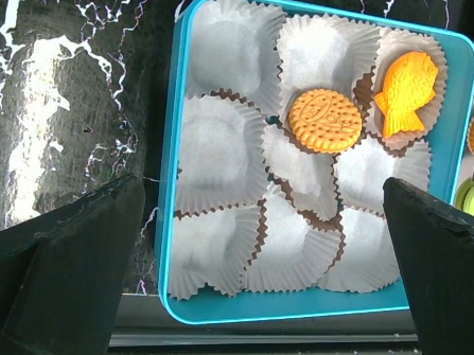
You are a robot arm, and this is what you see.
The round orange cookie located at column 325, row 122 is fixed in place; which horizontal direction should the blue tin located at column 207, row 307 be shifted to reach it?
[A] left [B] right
[B]
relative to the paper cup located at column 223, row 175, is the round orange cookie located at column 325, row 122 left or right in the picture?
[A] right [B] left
[A]
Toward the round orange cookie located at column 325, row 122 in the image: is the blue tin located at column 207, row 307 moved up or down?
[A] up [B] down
[A]
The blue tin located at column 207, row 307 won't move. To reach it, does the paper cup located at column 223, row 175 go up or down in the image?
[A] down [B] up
[A]
